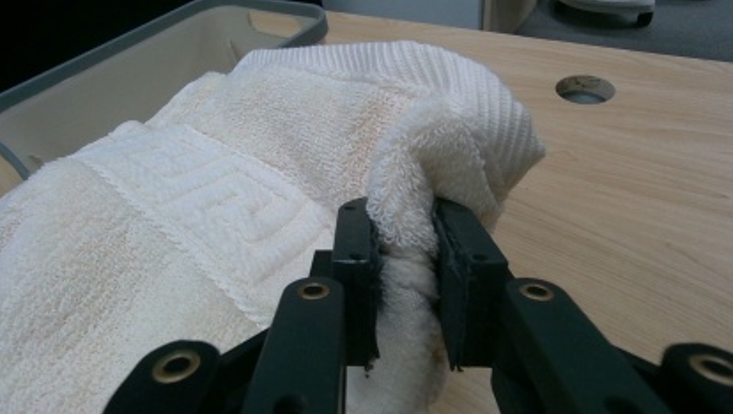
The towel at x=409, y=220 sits 9.0 centimeters from the camera.
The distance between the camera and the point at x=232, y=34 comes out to 44.2 centimeters.
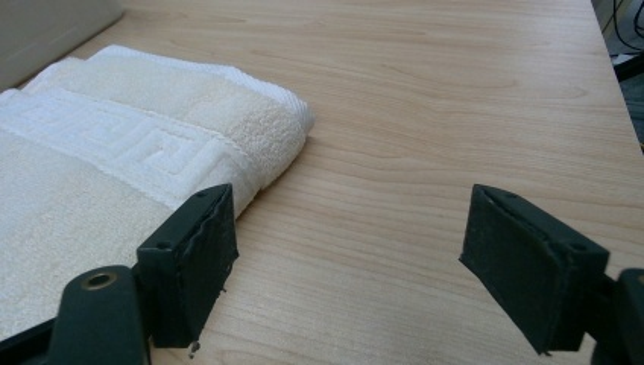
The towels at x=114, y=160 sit 15.6 centimeters from the camera.
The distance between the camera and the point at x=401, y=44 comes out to 27.6 centimeters.
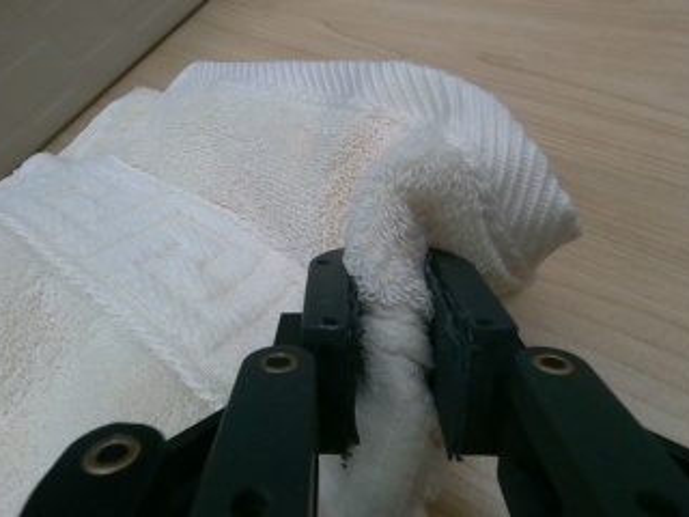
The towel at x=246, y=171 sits 12.3 centimeters from the camera.
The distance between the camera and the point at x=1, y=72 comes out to 21.3 centimeters.
